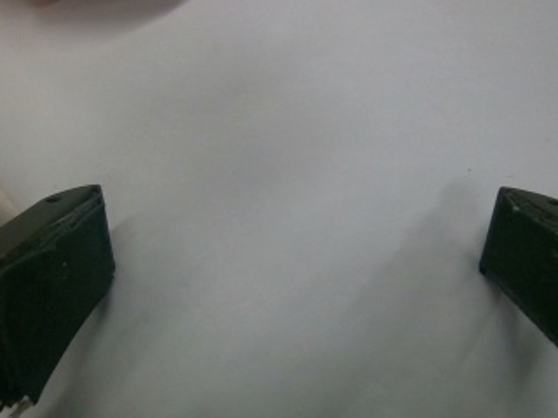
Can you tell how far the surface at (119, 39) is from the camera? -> Approximately 4.9in.
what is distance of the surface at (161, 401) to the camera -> Approximately 3.3in.
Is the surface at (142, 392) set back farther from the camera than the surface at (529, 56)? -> Nope.
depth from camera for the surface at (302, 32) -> Approximately 5.1in.
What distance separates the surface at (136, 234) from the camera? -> Approximately 3.9in.
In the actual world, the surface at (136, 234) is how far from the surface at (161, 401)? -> Approximately 1.6in.
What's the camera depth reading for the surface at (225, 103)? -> Approximately 4.6in.
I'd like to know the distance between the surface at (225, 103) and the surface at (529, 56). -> Approximately 4.1in.
